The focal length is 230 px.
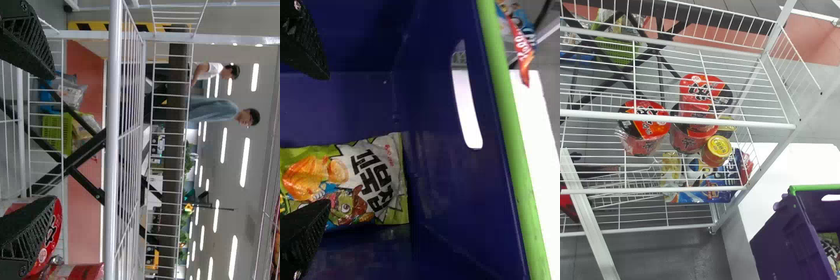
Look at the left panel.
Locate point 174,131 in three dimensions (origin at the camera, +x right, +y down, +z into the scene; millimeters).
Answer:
(74, -19, 489)

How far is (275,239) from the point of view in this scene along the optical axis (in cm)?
41.2

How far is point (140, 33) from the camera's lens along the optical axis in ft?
1.484

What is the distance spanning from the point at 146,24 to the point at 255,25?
2.165 ft

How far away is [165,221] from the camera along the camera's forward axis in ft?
1.720

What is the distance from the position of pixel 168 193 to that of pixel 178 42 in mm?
322

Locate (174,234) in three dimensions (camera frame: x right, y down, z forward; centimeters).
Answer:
(8.0, 21.7, 52.3)

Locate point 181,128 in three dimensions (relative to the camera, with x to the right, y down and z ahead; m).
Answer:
(0.087, -0.024, 0.485)

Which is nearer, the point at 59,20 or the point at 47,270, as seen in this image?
the point at 47,270

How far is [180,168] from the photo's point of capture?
0.499m

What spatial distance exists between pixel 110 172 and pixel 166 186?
288 mm

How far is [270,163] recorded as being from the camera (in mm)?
464

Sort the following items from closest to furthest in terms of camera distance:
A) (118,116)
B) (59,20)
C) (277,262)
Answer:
1. (118,116)
2. (277,262)
3. (59,20)

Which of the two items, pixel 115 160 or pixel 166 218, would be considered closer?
pixel 115 160

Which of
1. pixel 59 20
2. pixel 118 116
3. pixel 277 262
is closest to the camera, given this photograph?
pixel 118 116

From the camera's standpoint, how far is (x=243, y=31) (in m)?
1.347

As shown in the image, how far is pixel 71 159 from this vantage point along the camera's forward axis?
69.1 centimetres

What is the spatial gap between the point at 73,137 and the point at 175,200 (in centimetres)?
89.1

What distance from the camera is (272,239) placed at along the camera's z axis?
417mm

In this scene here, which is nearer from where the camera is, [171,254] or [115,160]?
[115,160]

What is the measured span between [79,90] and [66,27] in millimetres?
528

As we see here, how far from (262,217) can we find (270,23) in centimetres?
130.9

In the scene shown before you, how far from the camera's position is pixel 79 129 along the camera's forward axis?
4.146 feet
